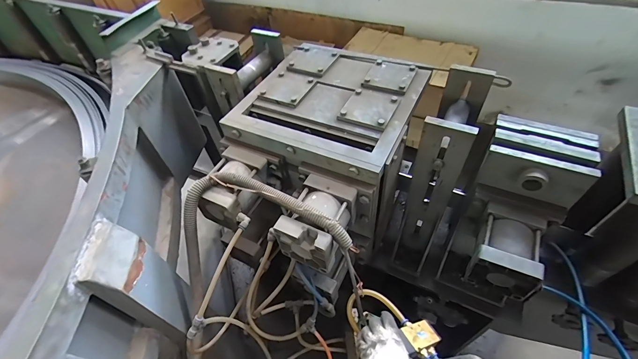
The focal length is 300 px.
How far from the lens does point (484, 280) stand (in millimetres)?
732

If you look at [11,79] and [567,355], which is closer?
[567,355]

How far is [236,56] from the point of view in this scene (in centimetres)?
101.4

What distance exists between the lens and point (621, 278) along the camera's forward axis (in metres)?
0.737

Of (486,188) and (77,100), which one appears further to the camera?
(77,100)

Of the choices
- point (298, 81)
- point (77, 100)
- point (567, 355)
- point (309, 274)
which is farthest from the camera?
point (77, 100)

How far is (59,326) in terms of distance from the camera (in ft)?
1.747

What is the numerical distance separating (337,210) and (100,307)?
23.02 inches

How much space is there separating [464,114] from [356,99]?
28.2cm

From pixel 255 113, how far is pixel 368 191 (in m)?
0.395

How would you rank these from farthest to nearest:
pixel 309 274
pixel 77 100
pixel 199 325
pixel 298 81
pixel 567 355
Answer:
pixel 77 100 → pixel 567 355 → pixel 298 81 → pixel 309 274 → pixel 199 325

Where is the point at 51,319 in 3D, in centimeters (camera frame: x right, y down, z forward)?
(-45.8, 24.0, 51.9)

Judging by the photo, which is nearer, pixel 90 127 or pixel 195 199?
pixel 195 199

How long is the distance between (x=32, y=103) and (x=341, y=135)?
1.580 m

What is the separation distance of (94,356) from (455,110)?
1040 millimetres

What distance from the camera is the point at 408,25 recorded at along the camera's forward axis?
137.0 cm

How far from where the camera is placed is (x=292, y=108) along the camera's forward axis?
2.795ft

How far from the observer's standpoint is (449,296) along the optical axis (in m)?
0.966

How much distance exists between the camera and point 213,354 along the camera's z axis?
1222 mm

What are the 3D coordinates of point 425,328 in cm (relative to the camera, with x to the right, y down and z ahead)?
(22.2, 31.2, 63.5)

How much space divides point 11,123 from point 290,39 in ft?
4.709

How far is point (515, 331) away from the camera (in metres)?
1.069

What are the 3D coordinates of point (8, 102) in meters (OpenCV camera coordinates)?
(-1.464, -0.363, 1.431)
